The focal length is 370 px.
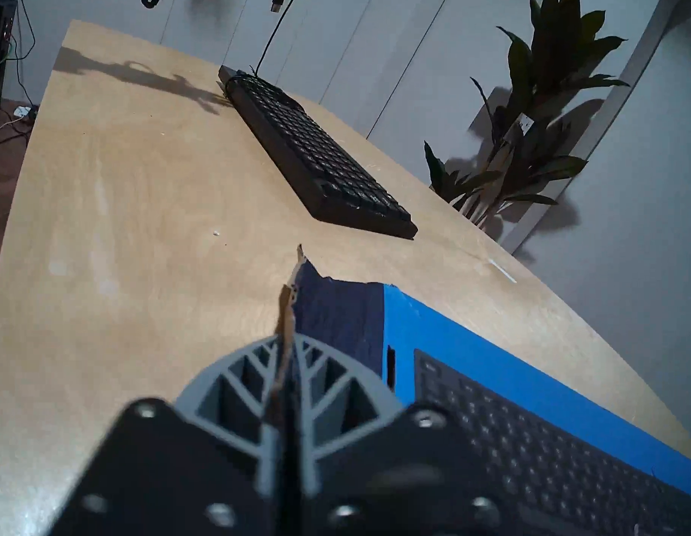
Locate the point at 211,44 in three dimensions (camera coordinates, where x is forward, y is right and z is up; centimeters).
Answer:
(194.7, -77.3, 133.2)

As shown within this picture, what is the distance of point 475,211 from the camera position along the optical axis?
1.740m

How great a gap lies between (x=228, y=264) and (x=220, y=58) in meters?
2.334

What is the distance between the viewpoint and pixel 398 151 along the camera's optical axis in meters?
2.395

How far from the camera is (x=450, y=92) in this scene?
2.125m

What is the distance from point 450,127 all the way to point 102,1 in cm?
203.8

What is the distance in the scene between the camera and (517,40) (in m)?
1.339

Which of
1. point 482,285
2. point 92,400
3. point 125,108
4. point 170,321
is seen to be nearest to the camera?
point 92,400

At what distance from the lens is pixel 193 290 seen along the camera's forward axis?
17.8 centimetres

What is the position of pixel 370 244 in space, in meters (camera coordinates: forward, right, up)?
(0.336, 0.024, 0.020)

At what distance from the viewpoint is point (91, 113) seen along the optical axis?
0.266 m

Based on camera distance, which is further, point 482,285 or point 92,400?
point 482,285

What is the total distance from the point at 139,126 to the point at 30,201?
16.3 centimetres

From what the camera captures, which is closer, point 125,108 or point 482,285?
point 125,108

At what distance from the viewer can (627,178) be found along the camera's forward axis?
4.898ft

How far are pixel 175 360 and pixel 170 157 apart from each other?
0.199 m

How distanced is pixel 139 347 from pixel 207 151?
238 mm

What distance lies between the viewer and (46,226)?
15.5cm

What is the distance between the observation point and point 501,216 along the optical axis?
172.2 cm

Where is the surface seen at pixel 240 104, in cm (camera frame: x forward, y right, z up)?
(48.6, -14.4, 23.0)

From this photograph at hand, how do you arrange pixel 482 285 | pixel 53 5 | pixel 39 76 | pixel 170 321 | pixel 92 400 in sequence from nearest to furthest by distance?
1. pixel 92 400
2. pixel 170 321
3. pixel 482 285
4. pixel 53 5
5. pixel 39 76

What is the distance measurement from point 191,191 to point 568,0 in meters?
1.556

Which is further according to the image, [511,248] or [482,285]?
[511,248]
